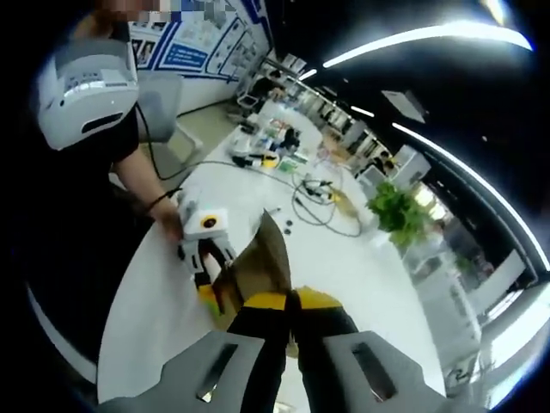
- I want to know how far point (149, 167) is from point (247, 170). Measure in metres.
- Approximately 0.41 metres
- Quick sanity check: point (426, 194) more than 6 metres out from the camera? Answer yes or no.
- No
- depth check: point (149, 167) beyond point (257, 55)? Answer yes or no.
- No
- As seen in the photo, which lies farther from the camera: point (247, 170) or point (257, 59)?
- Point (257, 59)
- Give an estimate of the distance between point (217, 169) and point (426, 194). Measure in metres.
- Approximately 5.37 metres
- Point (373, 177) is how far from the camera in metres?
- Approximately 3.09 metres
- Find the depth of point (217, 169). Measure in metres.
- Approximately 0.60 metres
